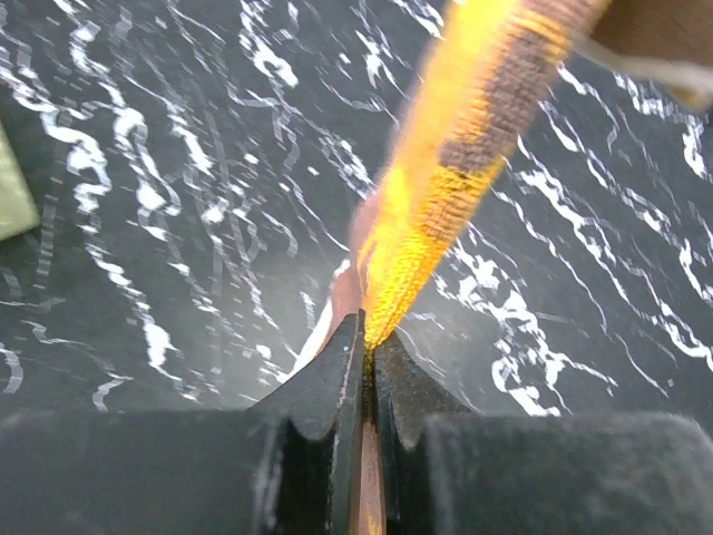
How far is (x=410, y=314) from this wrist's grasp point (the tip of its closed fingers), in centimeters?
19.4

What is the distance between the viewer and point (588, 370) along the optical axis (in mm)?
335

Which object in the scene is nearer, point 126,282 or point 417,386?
point 417,386

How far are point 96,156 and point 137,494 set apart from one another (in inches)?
15.51

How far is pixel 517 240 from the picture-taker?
0.374 meters

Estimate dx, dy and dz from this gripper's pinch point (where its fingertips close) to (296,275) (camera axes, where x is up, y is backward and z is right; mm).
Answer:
(14, -194, -46)

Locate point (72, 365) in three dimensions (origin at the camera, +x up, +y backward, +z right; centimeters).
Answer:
(-6.1, -30.4, -17.6)

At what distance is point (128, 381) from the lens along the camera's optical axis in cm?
30.3

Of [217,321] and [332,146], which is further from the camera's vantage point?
[332,146]

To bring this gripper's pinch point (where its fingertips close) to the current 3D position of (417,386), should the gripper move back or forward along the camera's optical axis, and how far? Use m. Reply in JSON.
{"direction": "back", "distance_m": 0.057}

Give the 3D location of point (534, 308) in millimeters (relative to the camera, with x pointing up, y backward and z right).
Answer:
(-30, -351, 132)

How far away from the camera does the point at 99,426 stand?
3.5 centimetres

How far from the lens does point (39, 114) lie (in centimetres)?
37.8

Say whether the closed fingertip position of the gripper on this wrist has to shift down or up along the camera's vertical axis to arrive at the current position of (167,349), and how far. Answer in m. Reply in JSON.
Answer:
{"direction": "down", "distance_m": 0.032}

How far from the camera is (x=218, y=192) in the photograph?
36.5 cm

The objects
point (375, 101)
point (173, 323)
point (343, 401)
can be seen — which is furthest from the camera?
point (375, 101)

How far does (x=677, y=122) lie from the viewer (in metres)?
0.446

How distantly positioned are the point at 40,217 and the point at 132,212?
60 millimetres

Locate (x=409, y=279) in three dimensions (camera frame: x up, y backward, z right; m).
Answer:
(-0.003, -0.131, 0.014)

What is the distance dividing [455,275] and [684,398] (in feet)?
0.612

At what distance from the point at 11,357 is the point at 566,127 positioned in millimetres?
460

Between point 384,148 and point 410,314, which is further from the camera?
point 384,148

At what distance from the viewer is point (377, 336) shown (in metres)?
0.133

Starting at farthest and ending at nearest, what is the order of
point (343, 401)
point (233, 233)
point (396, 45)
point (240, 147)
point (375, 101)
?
1. point (396, 45)
2. point (375, 101)
3. point (240, 147)
4. point (233, 233)
5. point (343, 401)

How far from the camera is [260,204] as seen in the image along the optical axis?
36.4cm

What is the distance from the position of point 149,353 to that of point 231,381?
0.055 meters

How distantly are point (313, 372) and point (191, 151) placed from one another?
1.054ft
